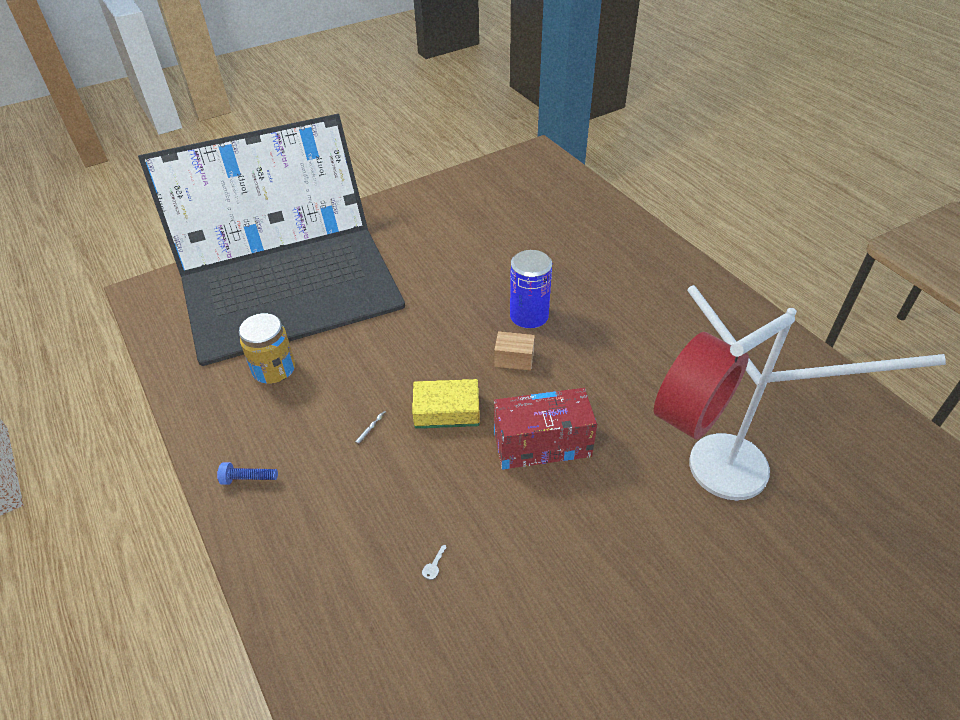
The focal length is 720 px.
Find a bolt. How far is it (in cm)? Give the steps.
Position in the image: (244, 473)
Edges: (217, 474), (277, 474)
Apparent span = 277 - 217 = 60 px
Real span ~ 8.1 cm
Depth = focal length * real span / apparent span = 720 * 8.1 / 60 = 97.2 cm
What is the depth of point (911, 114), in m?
3.394
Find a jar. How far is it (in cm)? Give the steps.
Position in the image: (266, 348)
Edges: (255, 315), (277, 381)
Apparent span = sqrt((277 - 255)**2 + (381 - 315)**2) = 70 px
Real span ~ 10.8 cm
Depth = focal length * real span / apparent span = 720 * 10.8 / 70 = 111.1 cm
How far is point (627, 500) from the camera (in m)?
0.979
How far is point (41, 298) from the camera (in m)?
2.599
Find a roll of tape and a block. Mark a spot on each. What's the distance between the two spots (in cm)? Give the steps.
Roll of tape: at (699, 385), depth ~ 70.7 cm
Block: at (514, 350), depth ~ 112.5 cm
Gap in the image plane ~ 16.7 cm
Depth gap = 112.5 - 70.7 = 41.8 cm
Total distance = sqrt(gap in the image plane**2 + depth gap**2) = sqrt(16.7**2 + 41.8**2) = 45.0 cm
